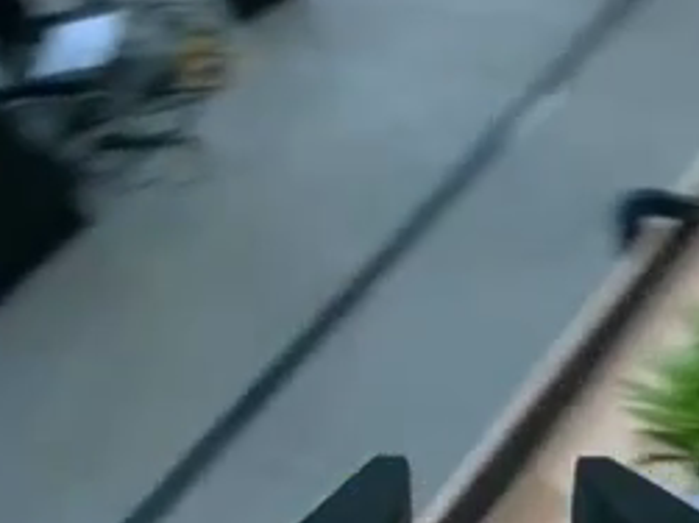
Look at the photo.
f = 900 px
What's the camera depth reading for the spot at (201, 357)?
roughly 7.0 feet
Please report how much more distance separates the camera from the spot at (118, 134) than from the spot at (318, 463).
roughly 3.9 feet
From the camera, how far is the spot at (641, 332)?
roughly 1.9 feet
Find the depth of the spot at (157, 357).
roughly 7.2 feet
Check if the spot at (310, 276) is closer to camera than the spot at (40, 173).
yes
